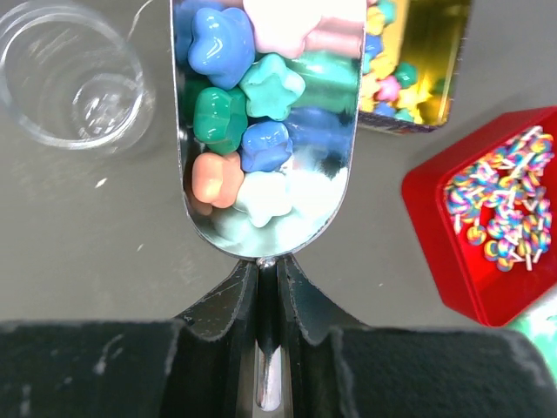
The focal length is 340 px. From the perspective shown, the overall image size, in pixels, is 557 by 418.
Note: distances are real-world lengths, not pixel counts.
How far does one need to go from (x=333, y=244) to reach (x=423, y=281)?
128 mm

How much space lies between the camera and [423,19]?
1.080 feet

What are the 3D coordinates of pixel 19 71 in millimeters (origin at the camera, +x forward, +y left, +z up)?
(250, 192, 104)

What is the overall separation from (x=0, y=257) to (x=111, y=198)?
0.304 feet

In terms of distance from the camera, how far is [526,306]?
1.201 ft

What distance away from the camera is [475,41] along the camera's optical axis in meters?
0.370

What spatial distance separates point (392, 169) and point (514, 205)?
0.597 feet

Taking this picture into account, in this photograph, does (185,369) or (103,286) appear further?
(103,286)

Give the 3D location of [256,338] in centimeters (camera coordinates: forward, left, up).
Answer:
(11.7, 0.8, -4.4)

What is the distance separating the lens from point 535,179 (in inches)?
15.77

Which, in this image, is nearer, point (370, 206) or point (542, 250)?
point (370, 206)

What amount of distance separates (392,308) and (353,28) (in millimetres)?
338

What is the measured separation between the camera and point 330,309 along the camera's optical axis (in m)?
0.085

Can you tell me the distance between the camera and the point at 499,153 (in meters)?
0.373

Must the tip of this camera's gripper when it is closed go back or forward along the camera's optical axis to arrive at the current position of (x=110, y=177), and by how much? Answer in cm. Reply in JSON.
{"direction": "forward", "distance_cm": 12.9}

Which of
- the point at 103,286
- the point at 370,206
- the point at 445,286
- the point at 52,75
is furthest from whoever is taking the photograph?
the point at 445,286

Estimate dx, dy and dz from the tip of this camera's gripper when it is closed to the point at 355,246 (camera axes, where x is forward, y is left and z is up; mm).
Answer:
(209, -84, -16)

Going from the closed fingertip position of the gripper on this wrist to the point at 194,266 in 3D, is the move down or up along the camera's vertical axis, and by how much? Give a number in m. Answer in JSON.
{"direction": "down", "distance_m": 0.030}

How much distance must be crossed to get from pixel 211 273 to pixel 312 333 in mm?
260

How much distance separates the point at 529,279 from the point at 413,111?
0.822 feet

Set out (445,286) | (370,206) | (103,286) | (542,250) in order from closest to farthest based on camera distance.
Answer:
(103,286) → (370,206) → (445,286) → (542,250)

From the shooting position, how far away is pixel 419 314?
0.397 metres

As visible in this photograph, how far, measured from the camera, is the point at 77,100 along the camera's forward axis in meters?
0.263

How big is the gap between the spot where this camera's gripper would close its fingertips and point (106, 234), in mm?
193

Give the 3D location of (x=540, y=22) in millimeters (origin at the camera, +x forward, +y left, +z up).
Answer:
(394, -306, 221)

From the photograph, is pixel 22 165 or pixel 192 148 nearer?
pixel 192 148

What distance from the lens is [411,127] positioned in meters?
0.311
